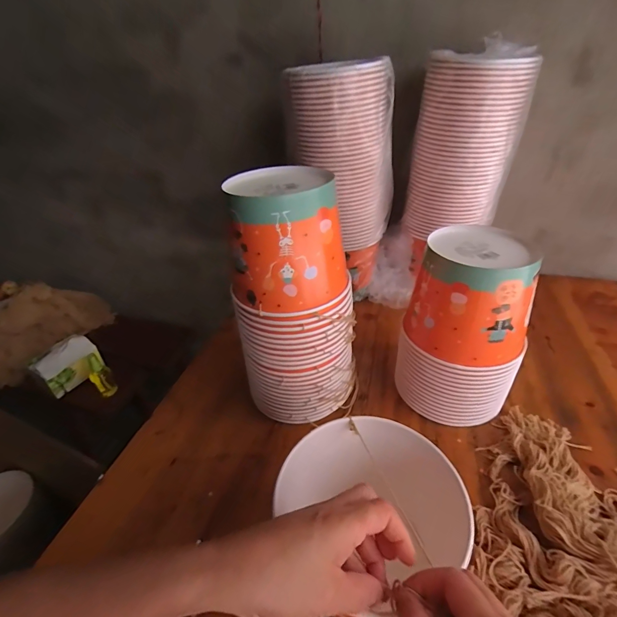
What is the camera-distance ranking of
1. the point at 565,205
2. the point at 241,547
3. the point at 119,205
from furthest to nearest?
the point at 119,205
the point at 565,205
the point at 241,547

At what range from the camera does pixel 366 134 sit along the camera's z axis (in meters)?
0.563

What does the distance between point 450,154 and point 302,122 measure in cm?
25.7

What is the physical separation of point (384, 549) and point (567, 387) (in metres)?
0.447

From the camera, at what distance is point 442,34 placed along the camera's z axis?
0.654 metres

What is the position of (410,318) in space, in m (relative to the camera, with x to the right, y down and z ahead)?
(0.143, 0.014, 0.494)

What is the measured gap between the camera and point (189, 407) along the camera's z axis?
551 mm

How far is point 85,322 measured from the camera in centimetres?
105.3

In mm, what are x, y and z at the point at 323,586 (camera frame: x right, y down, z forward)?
(9, 170, 214)

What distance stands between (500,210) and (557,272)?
0.189 m

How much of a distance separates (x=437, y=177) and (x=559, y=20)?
1.046ft

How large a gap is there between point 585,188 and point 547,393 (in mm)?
451

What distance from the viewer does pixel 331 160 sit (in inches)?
22.57

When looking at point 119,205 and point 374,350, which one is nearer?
point 374,350

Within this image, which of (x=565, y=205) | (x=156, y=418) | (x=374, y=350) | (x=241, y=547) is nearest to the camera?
(x=241, y=547)

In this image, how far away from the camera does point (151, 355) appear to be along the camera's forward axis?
48.13 inches

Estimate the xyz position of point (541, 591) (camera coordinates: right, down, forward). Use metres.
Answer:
(0.212, 0.258, 0.320)

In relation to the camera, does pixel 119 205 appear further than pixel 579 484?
Yes

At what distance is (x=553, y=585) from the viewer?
327 millimetres

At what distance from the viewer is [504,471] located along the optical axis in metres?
0.443

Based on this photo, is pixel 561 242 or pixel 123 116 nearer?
pixel 561 242

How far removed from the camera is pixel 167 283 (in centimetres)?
121.6

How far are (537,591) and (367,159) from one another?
0.581 meters
